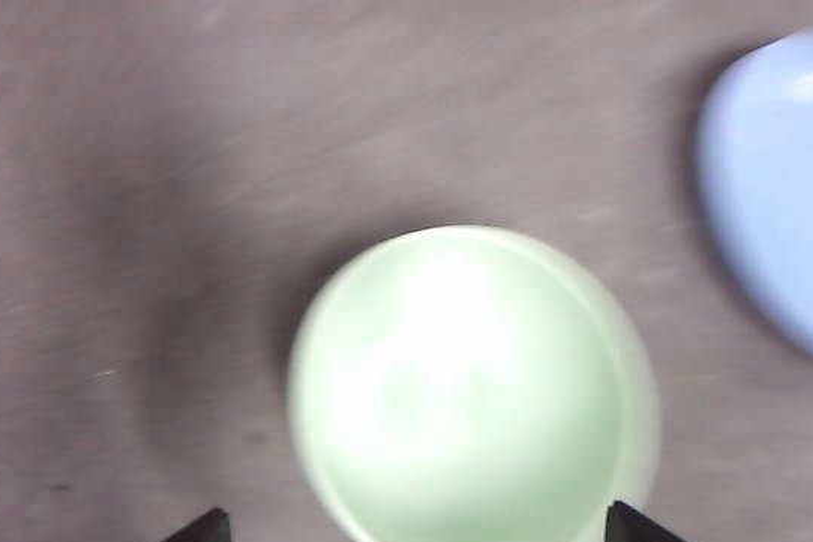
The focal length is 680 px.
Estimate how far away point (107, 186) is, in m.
0.286
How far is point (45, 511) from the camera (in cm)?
25.8
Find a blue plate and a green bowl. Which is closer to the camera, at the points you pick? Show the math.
Blue plate: pixel (794, 126), depth ≈ 37.7 cm
Green bowl: pixel (471, 391), depth ≈ 29.8 cm
Depths: 29.8 < 37.7
Closer: green bowl
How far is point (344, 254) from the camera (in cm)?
30.5
